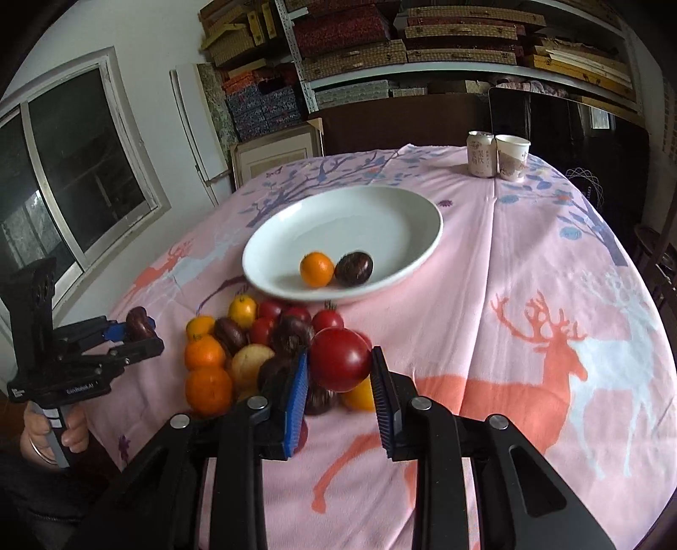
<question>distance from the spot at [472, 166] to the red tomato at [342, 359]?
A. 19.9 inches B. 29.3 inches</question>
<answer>A</answer>
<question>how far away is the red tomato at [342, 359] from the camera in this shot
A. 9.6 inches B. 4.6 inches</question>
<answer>B</answer>
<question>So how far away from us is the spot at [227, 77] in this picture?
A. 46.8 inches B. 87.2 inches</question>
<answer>A</answer>
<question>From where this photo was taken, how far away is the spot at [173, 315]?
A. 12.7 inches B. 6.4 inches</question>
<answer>A</answer>
